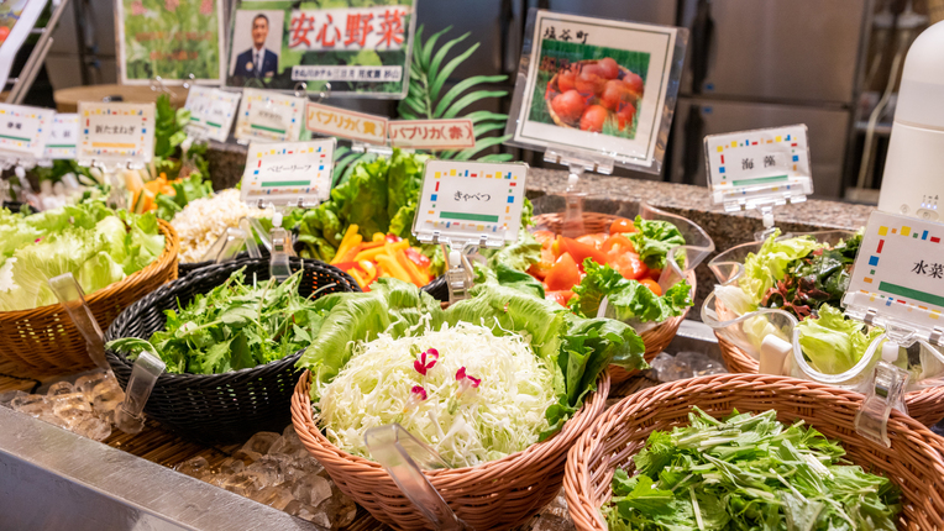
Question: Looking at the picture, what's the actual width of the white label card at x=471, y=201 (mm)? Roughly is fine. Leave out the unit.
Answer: 97

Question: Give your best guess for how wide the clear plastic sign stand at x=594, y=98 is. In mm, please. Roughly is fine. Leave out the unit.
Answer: 168

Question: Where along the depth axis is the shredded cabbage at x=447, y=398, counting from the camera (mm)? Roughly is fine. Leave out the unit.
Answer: 613

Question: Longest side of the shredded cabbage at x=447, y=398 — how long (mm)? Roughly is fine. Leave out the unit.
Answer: 173

